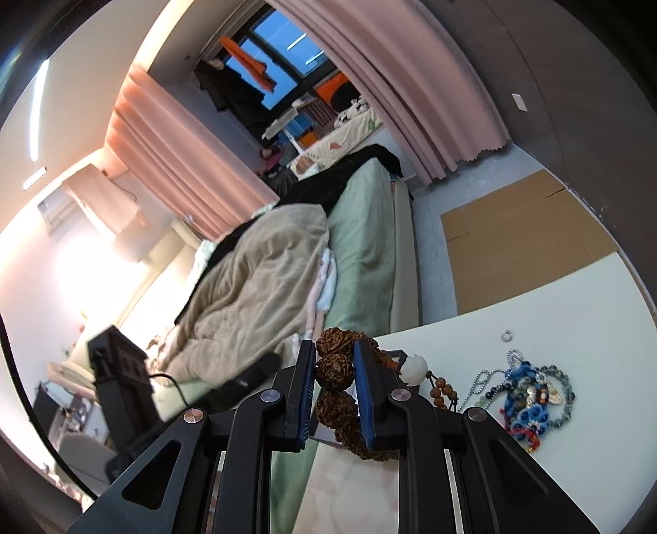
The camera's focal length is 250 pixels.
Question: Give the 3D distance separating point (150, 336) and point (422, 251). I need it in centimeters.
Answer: ~202.5 centimeters

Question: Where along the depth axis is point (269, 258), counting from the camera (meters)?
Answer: ~0.708 meters

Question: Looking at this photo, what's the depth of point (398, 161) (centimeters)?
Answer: ~122.2 centimeters

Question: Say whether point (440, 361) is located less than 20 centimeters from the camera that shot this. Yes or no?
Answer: no

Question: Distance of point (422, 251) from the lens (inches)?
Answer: ~46.0 inches

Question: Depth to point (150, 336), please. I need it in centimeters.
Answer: ~161.2 centimeters

